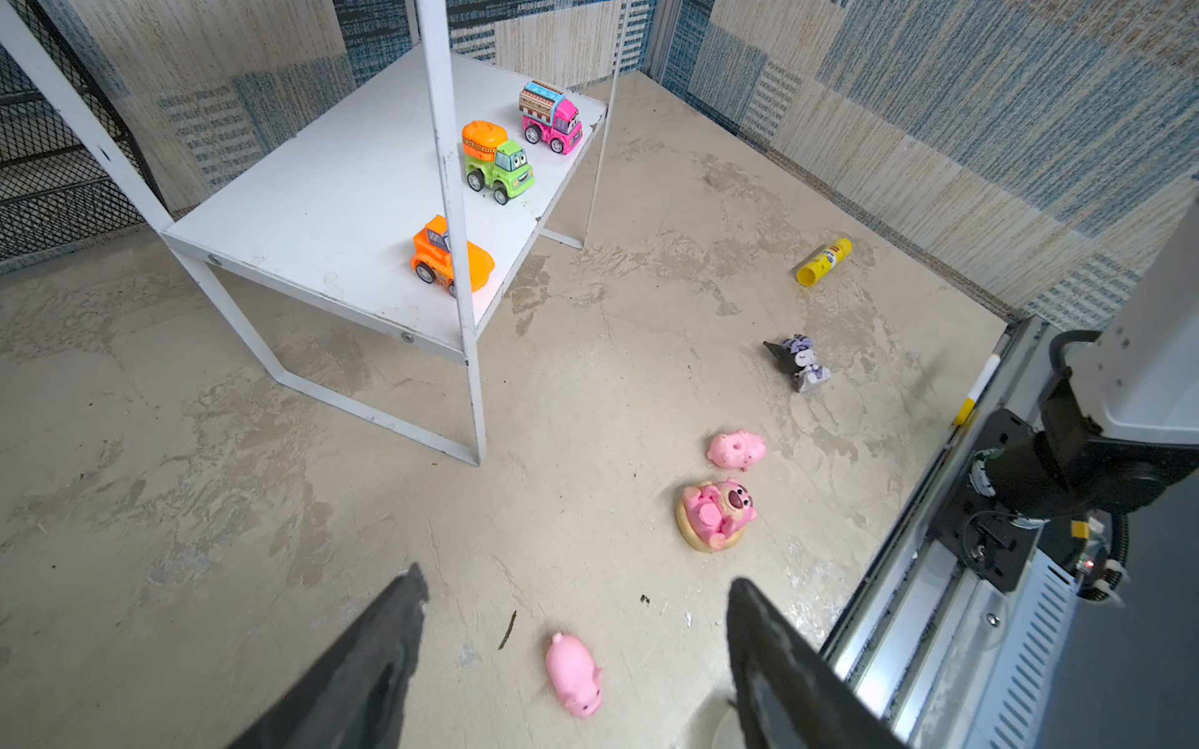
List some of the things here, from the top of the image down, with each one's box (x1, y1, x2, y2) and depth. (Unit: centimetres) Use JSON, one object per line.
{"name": "white metal shelf", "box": [164, 46, 606, 361], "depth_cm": 27.4}
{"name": "pink toy truck", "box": [519, 81, 583, 154], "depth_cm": 32.4}
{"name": "green toy truck", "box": [463, 120, 535, 205], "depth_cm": 28.5}
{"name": "orange toy truck", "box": [410, 215, 495, 295], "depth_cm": 24.3}
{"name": "yellow cylindrical container", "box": [797, 238, 852, 287], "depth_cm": 53.9}
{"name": "pink bear toy", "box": [707, 430, 766, 471], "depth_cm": 38.0}
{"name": "pink bear toy", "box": [676, 479, 757, 552], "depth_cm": 33.8}
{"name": "pink pig toy", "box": [546, 633, 603, 719], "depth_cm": 27.9}

